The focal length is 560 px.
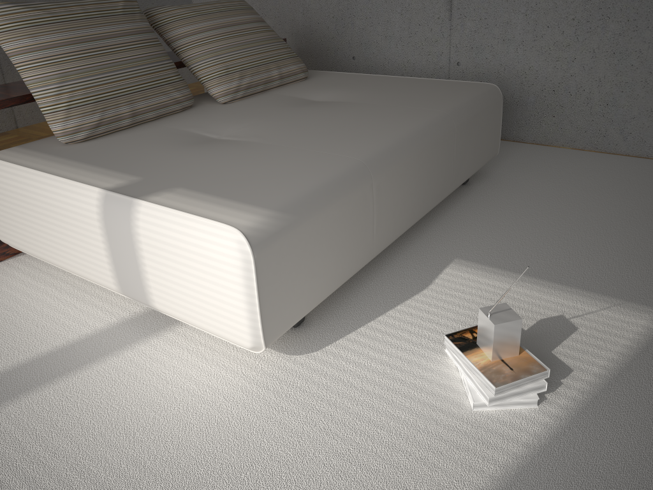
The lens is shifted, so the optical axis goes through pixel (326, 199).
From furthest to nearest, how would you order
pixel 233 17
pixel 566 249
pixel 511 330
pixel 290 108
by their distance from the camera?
1. pixel 233 17
2. pixel 290 108
3. pixel 566 249
4. pixel 511 330

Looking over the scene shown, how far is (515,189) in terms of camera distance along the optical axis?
3.09 m

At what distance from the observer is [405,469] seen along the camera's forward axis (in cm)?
144

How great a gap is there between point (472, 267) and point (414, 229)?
1.40 feet

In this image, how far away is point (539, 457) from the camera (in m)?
1.45

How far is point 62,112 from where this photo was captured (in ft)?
8.00

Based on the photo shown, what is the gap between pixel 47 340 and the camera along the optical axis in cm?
203

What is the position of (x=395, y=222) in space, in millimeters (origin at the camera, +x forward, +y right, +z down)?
(2323, 282, 95)

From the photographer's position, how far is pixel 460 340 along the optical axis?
175cm

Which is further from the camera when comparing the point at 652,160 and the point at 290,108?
the point at 652,160

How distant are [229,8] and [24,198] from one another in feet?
5.61

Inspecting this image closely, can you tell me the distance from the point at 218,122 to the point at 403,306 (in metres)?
1.27

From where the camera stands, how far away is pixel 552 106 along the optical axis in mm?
3647

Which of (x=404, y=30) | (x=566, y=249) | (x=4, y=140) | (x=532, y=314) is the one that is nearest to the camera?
(x=532, y=314)

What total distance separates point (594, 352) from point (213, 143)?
165cm

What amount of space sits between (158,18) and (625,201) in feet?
8.72

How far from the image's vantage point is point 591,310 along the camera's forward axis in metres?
2.02

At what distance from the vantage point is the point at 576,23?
3396 millimetres

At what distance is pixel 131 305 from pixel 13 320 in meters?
0.44

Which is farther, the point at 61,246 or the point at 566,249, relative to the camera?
the point at 566,249

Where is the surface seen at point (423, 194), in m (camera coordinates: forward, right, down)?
(2.50, 0.43, -0.02)

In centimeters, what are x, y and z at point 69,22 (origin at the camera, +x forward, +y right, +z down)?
(257, -117, -81)
